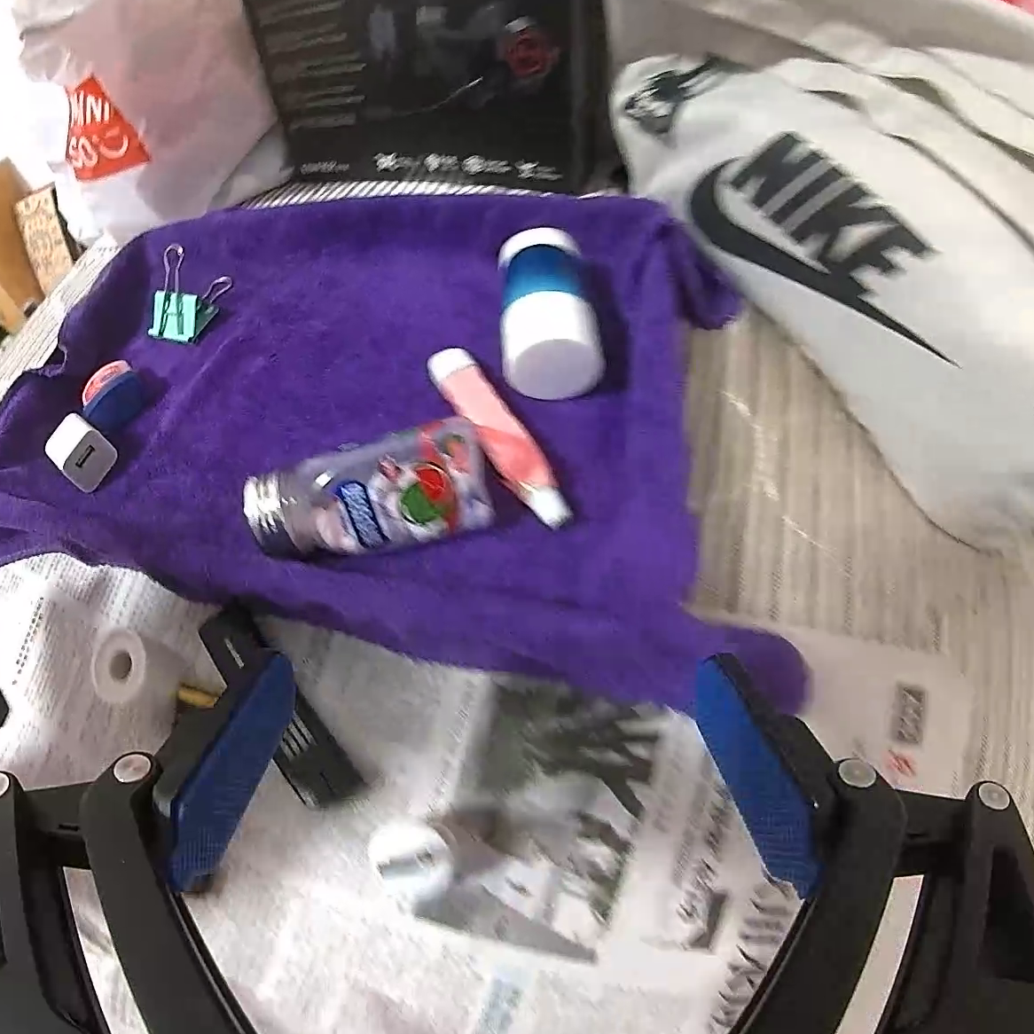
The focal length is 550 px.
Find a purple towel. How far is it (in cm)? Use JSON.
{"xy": [378, 314], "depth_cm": 25.1}
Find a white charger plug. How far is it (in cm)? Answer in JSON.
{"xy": [82, 453], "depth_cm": 20.6}
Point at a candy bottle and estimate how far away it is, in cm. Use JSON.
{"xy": [378, 502], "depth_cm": 16.9}
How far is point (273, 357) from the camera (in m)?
0.244
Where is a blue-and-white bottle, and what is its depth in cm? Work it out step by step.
Position in the image: (548, 314)
Opposite edges: (499, 324), (593, 306)
Size in the image = sqrt((593 - 499)**2 + (324 - 306)**2) = 96 px
Real size ~ 3.7 cm
Depth = focal length * real size / size in the image = 550 * 3.7 / 96 = 21.2 cm
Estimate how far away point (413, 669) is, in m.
0.175
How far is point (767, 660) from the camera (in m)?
0.136
